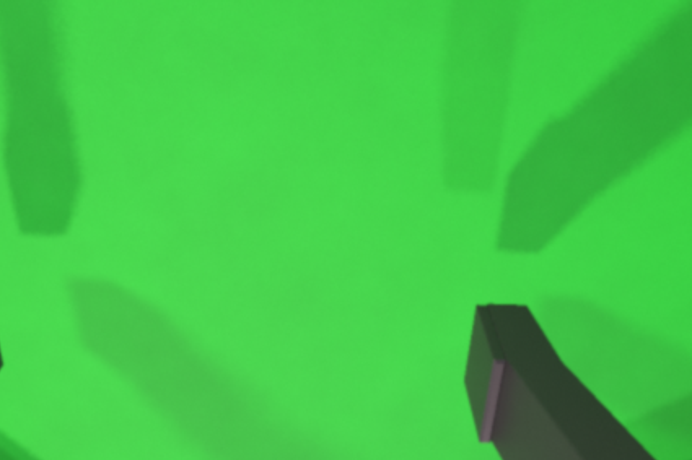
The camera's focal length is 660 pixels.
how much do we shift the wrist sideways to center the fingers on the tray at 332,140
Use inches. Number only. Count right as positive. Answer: 0.8
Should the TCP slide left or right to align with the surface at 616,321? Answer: right
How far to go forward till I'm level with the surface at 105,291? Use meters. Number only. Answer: 0.022
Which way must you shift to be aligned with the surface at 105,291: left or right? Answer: left
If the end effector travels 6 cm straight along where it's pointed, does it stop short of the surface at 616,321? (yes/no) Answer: No.
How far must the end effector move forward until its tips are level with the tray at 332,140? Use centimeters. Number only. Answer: 2.1
